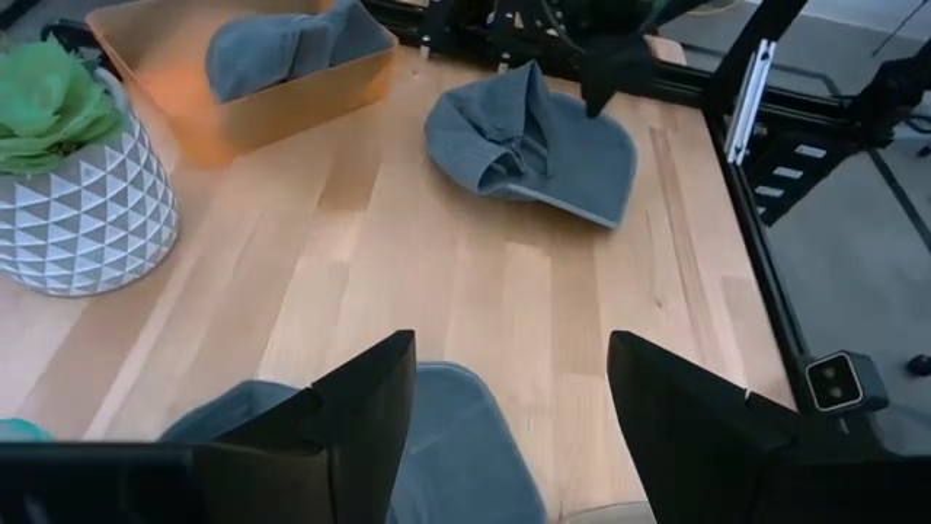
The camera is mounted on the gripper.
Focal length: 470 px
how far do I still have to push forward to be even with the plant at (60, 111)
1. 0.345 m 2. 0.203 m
2. 0.203 m
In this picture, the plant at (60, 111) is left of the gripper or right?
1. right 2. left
2. left
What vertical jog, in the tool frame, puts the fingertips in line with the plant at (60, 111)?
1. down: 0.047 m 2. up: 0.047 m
2. up: 0.047 m
